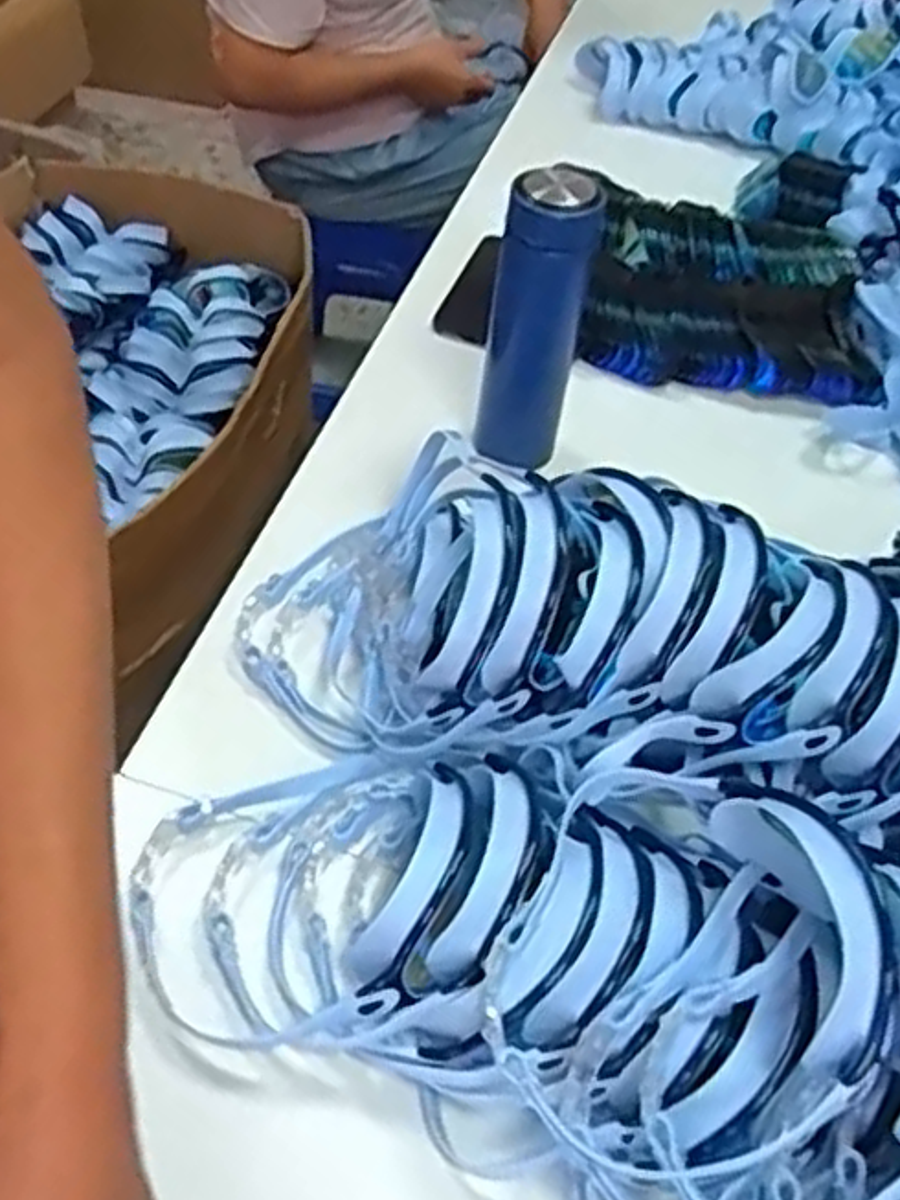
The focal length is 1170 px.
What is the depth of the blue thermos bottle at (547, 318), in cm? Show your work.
Endpoints: (564, 164), (503, 466)
Real size ≈ 22.7 cm
Apparent size = √((564 - 503)² + (466 - 164)²) = 308 px
Depth = focal length × real size / apparent size = 1170 × 22.7 / 308 = 86.2 cm
